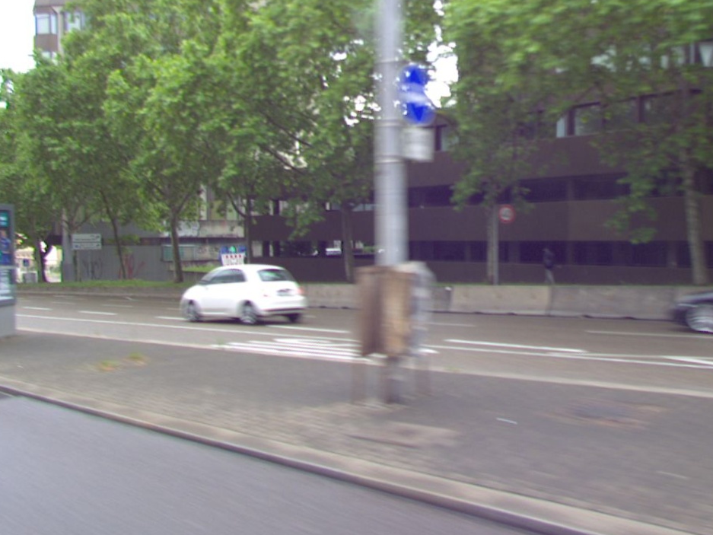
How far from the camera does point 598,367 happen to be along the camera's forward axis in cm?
988

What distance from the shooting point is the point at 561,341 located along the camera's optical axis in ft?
45.4

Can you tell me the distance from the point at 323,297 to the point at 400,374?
10.3m

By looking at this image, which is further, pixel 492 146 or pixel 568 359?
pixel 492 146

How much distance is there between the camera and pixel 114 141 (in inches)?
1567

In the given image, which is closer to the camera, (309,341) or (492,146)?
(309,341)

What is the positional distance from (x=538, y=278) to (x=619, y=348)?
19.9m

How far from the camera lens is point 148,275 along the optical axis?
199 feet

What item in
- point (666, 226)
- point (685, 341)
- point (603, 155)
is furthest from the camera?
point (603, 155)

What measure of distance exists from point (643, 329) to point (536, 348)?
175 inches

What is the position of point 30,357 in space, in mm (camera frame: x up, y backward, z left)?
(-1428, -13058, 5287)

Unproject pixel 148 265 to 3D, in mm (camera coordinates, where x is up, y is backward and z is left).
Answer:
(195, -60701, 15882)

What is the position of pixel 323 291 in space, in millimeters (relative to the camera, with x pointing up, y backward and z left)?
(-568, -19111, 778)

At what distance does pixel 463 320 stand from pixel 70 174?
33409 mm

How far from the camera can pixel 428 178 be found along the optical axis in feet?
122

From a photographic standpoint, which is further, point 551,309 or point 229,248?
point 229,248

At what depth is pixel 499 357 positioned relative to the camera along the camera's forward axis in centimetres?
1144

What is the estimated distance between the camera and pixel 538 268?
31905 mm

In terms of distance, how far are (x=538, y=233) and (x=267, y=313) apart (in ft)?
55.6

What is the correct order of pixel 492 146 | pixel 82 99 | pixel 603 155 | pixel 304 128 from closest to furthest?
pixel 492 146
pixel 603 155
pixel 304 128
pixel 82 99

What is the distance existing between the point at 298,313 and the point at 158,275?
43.4m

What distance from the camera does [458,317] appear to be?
21891mm

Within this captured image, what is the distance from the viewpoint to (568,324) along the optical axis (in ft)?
59.6
